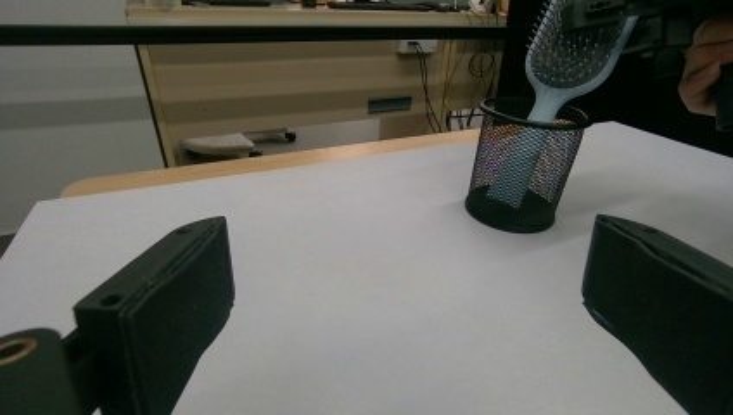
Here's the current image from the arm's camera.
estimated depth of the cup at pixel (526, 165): 30.3cm.
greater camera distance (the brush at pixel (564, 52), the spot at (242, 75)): The spot at (242, 75).
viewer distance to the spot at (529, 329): 23.1cm.
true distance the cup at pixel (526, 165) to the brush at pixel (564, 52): 10.1cm.
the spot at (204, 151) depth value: 184.2cm.
